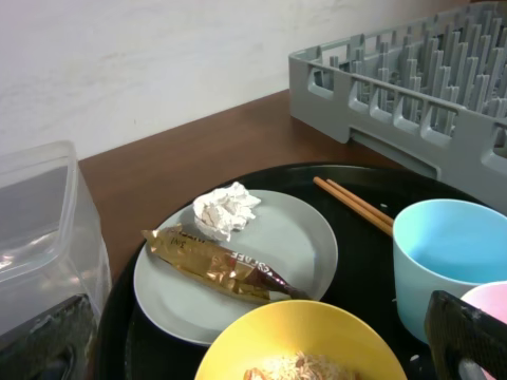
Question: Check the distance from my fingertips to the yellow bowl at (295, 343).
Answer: Roughly 0.163 metres.

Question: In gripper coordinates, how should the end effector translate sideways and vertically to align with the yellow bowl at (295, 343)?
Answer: 0.023 metres to the right / 0.129 metres down.

